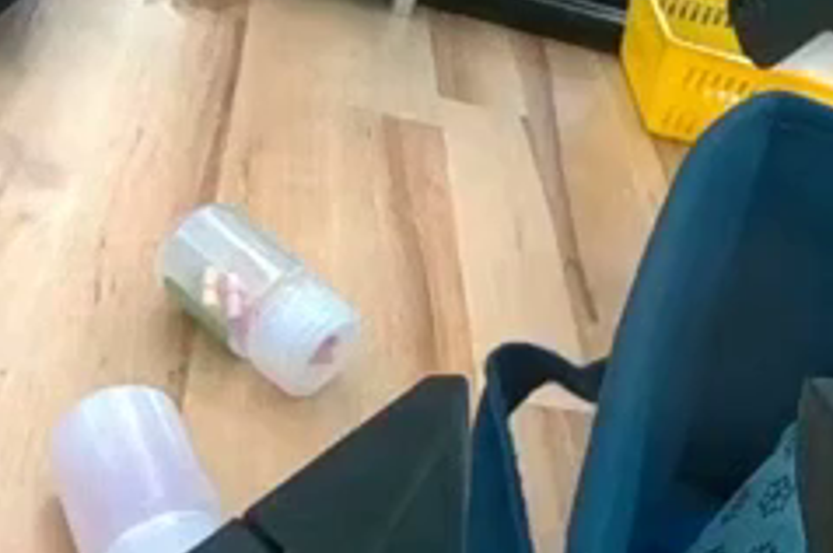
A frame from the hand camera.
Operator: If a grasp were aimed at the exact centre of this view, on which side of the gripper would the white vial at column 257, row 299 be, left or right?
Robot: left
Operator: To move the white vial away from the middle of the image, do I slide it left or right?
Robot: left
